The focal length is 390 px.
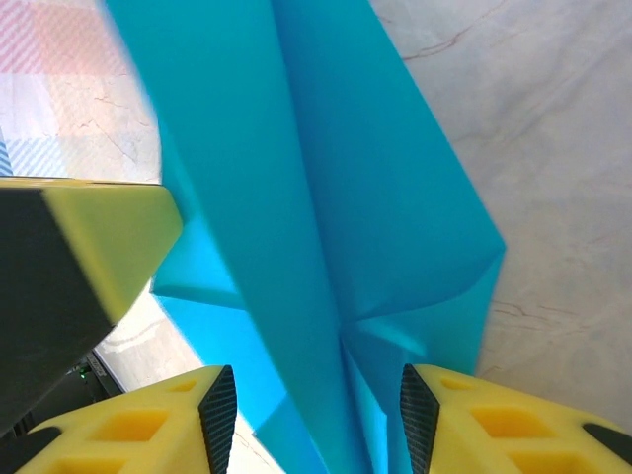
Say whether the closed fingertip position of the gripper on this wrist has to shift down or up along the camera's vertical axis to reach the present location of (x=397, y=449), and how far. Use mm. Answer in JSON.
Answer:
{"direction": "down", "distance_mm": 27}

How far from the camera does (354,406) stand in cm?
12.0

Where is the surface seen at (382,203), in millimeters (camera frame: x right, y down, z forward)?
(17, -8, 93)

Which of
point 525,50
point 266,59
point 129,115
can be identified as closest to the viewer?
point 525,50

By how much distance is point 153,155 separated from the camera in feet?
0.600

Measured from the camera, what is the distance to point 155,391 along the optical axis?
75 millimetres

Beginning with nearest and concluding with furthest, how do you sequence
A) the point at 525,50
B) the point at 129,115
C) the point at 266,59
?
the point at 525,50 → the point at 266,59 → the point at 129,115

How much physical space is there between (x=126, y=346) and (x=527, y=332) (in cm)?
30.7

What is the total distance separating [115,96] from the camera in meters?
0.199

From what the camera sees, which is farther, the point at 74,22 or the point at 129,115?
the point at 74,22

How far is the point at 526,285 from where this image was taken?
7.6cm

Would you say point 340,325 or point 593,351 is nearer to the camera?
point 593,351

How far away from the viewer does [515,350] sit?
0.081 m

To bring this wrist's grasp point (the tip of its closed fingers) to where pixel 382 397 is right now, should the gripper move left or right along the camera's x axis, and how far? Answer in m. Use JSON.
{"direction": "right", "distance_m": 0.019}

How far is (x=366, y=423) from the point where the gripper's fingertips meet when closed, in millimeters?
37

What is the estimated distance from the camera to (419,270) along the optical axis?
9.0cm

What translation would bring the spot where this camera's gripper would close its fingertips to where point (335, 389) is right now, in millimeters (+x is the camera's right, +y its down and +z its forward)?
(6, 12, 27)

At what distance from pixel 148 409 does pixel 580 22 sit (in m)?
0.097

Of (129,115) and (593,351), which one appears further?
(129,115)

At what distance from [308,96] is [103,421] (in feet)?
0.270

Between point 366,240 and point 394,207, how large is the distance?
12 millimetres

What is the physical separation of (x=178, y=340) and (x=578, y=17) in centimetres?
22.0

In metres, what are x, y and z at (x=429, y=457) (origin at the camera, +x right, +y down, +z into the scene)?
(0.022, 0.041, 0.073)

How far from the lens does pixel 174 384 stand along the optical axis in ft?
0.258

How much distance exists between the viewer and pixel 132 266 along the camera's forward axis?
93 millimetres

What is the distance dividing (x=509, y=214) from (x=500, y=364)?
0.034 metres

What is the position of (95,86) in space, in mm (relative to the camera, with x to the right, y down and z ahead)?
(-121, -85, 215)
